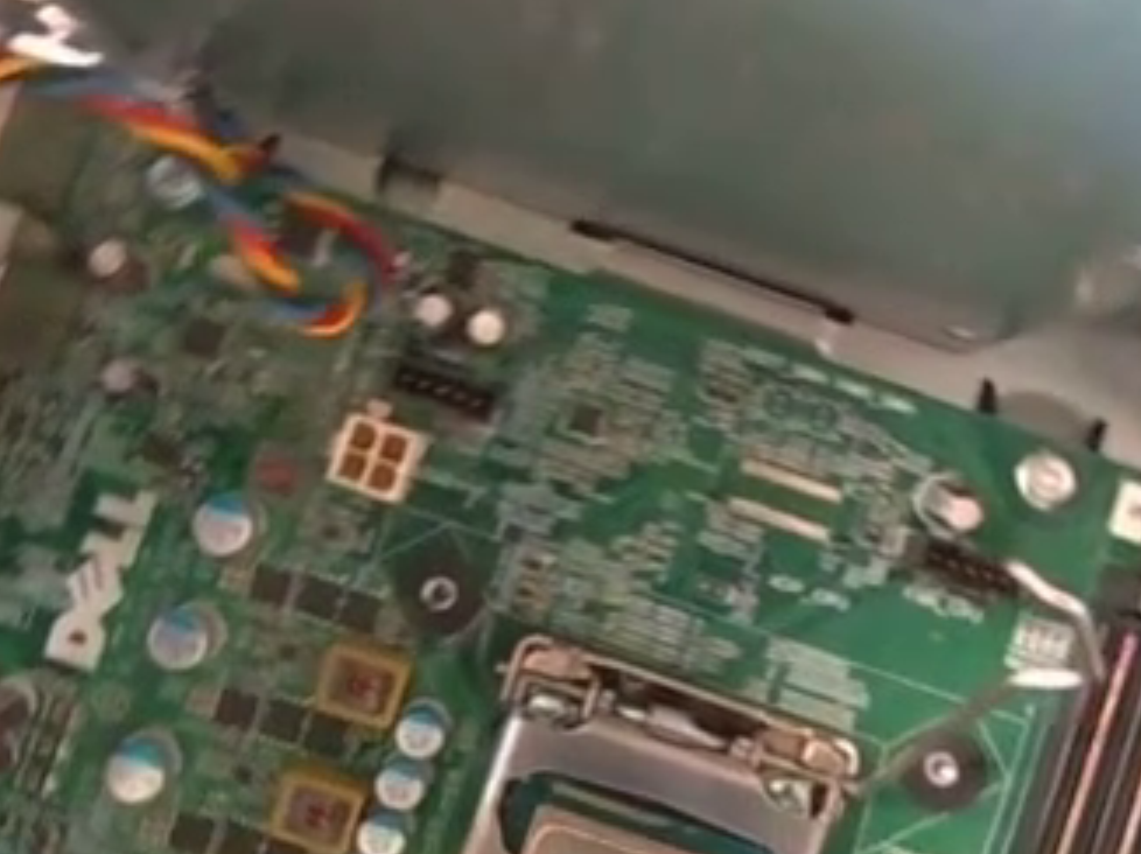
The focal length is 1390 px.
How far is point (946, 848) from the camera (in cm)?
19.5
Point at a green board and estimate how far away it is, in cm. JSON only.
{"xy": [649, 421], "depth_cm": 19.9}
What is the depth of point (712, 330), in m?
0.201
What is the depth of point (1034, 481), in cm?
19.6
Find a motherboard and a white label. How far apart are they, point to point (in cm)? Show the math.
Motherboard: pixel (274, 642), depth ≈ 19.6 cm
White label: pixel (96, 582), depth ≈ 19.7 cm
Difference across the image ≈ 2.7 cm
Depth difference = 19.7 − 19.6 = 0.1 cm
Total distance = √(difference across the image² + depth difference²) = √(2.7² + 0.1²) = 2.7 cm
